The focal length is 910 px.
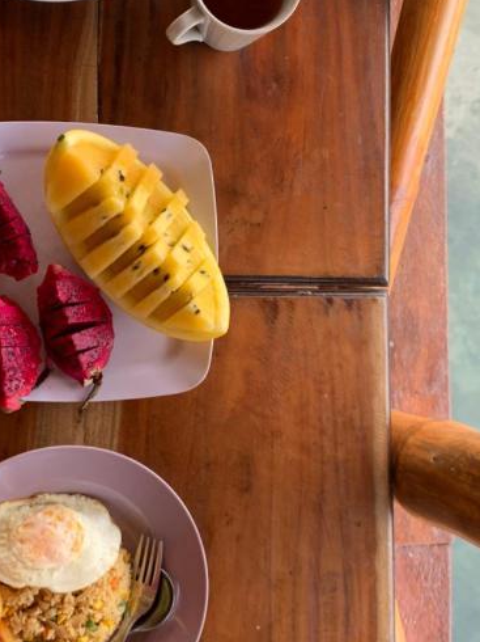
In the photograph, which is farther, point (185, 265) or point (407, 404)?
point (407, 404)

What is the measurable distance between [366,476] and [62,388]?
0.30m

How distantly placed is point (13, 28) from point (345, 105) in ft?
1.04

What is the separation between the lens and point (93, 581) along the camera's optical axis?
764mm

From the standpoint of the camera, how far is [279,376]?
2.81 feet

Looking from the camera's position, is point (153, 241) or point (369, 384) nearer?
point (153, 241)

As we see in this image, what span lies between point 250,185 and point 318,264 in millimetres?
98

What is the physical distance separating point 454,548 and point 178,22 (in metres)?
1.38

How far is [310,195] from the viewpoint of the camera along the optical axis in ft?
2.83

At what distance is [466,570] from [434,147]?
0.89 metres

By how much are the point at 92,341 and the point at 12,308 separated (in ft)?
0.23

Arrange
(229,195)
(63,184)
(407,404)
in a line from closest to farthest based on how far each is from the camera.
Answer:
(63,184) → (229,195) → (407,404)

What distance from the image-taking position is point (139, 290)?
2.44ft

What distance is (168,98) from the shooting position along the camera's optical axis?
0.84 meters

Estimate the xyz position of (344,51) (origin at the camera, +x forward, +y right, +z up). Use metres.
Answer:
(0.87, 0.10, 0.26)

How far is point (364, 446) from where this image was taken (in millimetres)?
873

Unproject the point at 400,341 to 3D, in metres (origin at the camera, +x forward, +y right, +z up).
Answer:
(1.40, 0.24, -0.03)

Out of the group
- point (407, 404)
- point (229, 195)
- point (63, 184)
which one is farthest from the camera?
point (407, 404)

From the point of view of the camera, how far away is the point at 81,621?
2.49 ft

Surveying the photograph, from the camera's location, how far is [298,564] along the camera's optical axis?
0.86m

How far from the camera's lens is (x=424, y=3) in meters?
0.94

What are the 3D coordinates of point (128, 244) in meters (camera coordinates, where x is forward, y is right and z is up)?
(0.72, -0.09, 0.06)

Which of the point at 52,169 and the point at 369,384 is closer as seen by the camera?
the point at 52,169
